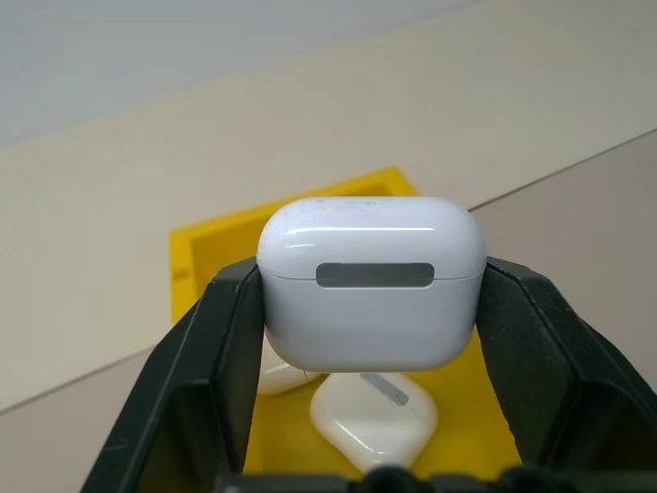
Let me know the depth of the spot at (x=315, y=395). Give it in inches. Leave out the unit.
7.0

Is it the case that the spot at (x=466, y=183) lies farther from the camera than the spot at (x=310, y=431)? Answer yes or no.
yes

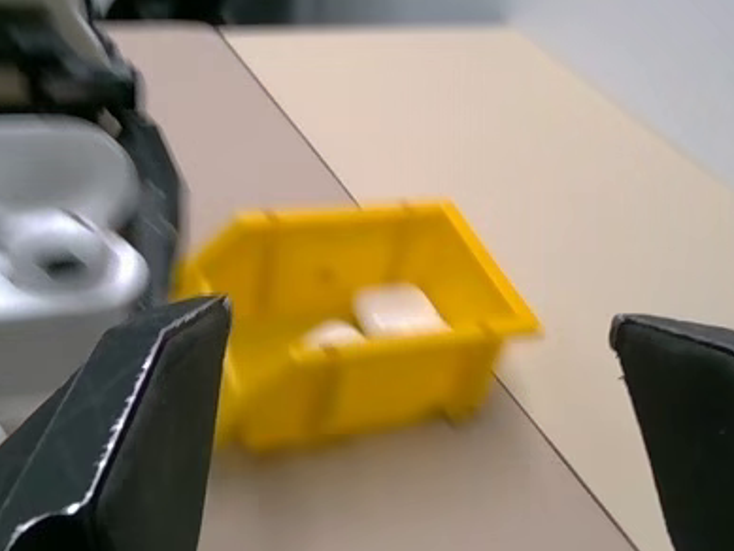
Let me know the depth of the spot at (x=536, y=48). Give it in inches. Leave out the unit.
35.8

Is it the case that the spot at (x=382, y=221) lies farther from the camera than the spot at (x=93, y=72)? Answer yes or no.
yes

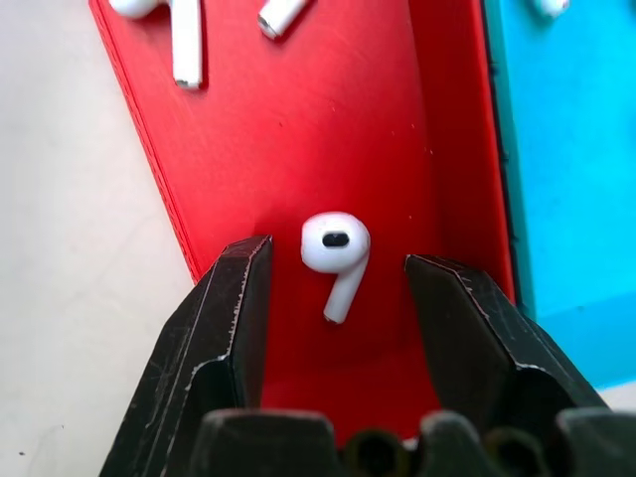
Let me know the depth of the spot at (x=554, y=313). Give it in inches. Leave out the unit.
4.6

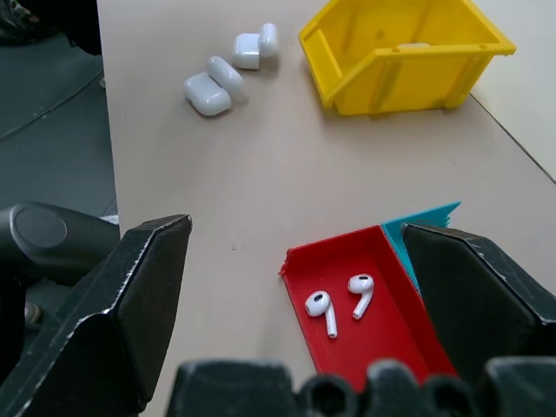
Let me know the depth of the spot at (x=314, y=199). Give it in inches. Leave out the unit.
11.3

